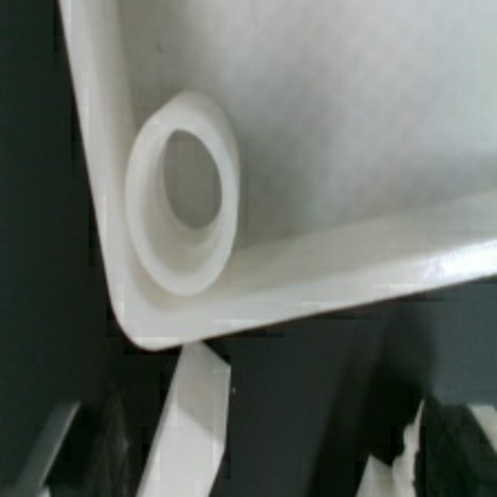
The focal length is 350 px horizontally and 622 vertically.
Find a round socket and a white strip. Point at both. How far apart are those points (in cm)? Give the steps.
Round socket: at (183, 196), depth ≈ 13.1 cm
White strip: at (200, 422), depth ≈ 12.4 cm
Gap across the image ≈ 4.6 cm
Depth gap = 13.1 − 12.4 = 0.7 cm
Distance = √(gap across the image² + depth gap²) = √(4.6² + 0.7²) = 4.7 cm
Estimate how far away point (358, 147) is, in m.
0.128
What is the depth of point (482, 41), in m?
0.120
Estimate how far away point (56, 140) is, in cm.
13.1
